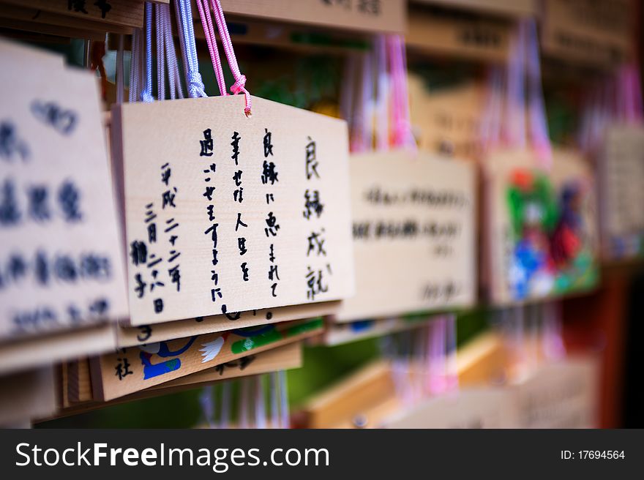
1. Give me the range from the camera to the blurred wooden plaque @ (411, 234).
0.575 m
2. Give me the range from the camera to the wooden ema plaque @ (231, 208).
0.409 m
3. Give me the range from the camera to the spot at (67, 85).
0.350 m
4. Give me the range from the camera to the spot at (404, 375).
0.665 m
5. Give me the range from the camera to the spot at (417, 216).
0.579 m
6. Give me the range from the camera to the spot at (103, 306).
0.351 m
